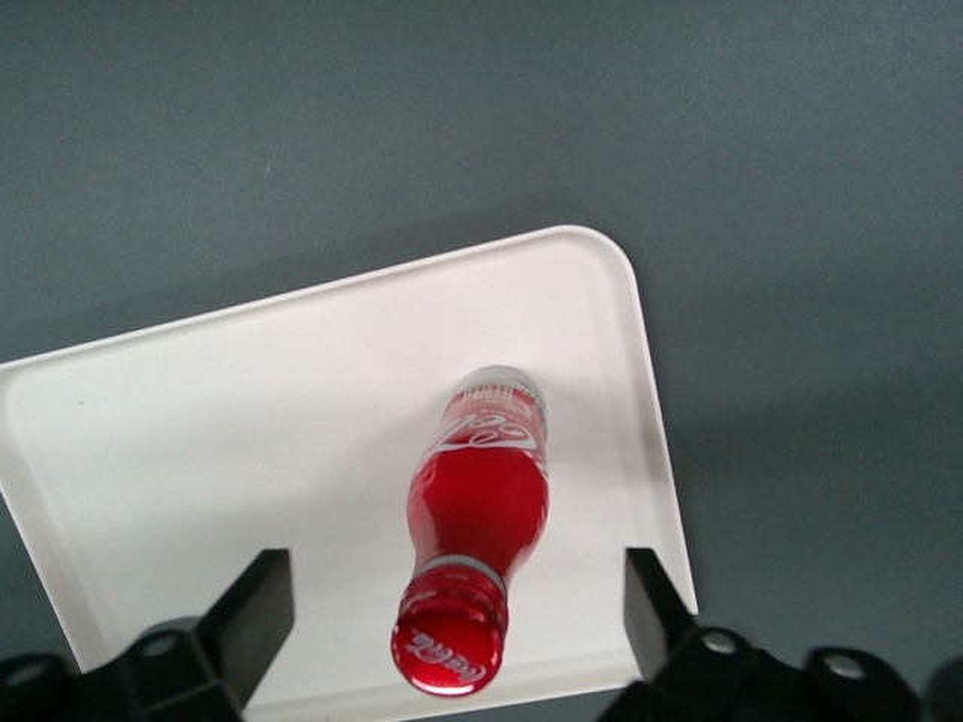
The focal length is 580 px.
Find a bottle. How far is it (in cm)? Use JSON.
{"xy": [473, 519], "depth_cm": 17.1}
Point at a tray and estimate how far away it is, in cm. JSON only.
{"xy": [226, 436], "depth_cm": 32.8}
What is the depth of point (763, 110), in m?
0.28
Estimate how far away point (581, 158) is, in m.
0.29
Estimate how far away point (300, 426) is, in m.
0.32
